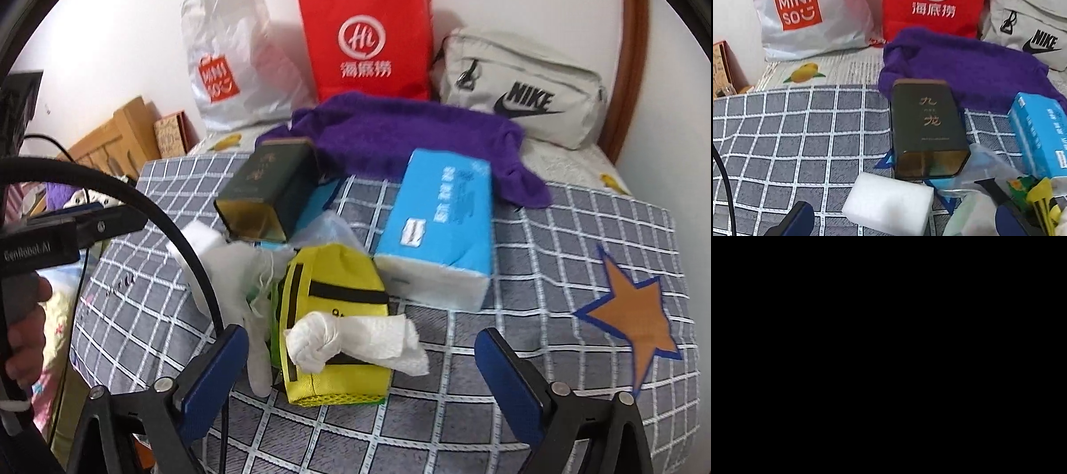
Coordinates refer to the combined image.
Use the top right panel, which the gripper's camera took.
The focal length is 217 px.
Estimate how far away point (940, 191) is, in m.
0.258
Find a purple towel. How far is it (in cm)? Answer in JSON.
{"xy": [965, 70], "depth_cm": 42.1}
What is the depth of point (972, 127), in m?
0.324
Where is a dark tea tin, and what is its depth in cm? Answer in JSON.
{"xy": [927, 128], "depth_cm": 23.6}
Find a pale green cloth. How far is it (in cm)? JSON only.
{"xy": [952, 232], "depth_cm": 17.9}
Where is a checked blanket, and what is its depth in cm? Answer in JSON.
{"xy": [786, 137], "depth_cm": 28.6}
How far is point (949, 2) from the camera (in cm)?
39.8
